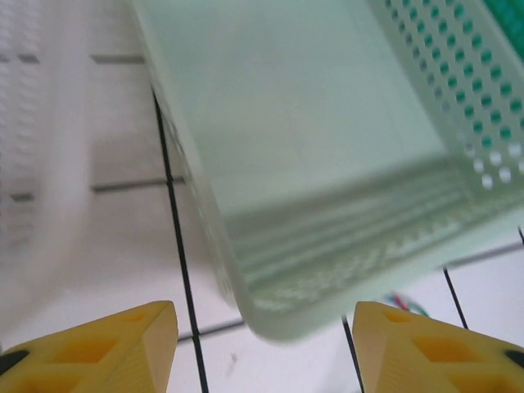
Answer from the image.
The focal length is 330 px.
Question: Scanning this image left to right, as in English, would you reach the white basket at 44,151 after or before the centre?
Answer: before

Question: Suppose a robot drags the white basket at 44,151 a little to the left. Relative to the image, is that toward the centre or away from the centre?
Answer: away from the centre

